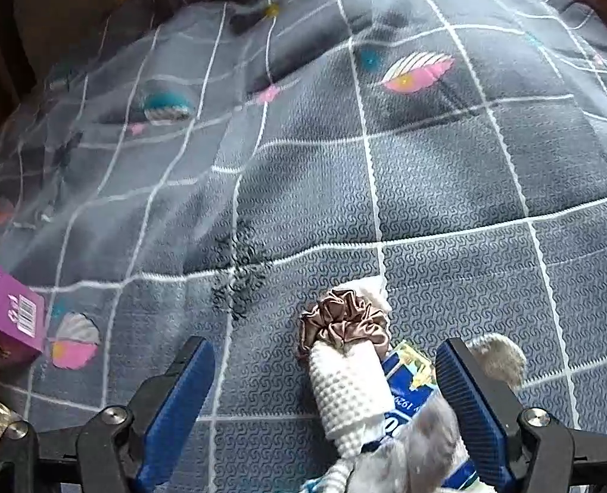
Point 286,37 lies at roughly 386 millimeters from the camera.
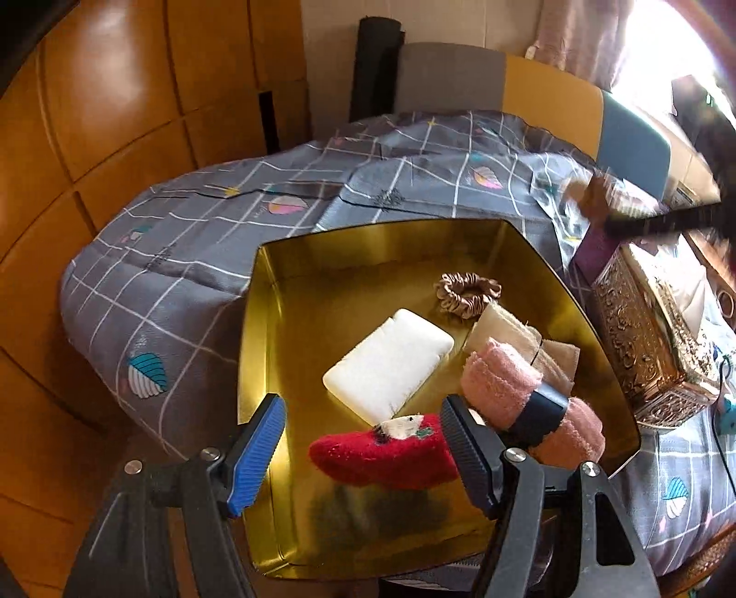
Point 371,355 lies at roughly 216 millimeters from the camera.
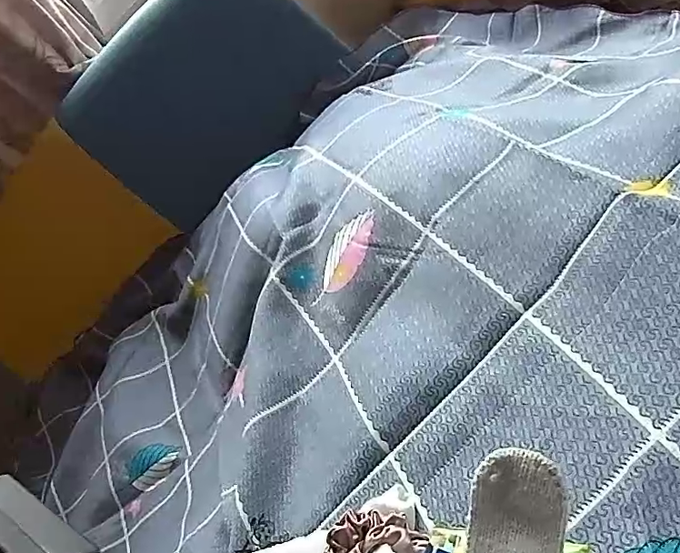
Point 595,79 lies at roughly 436 millimeters from the camera.
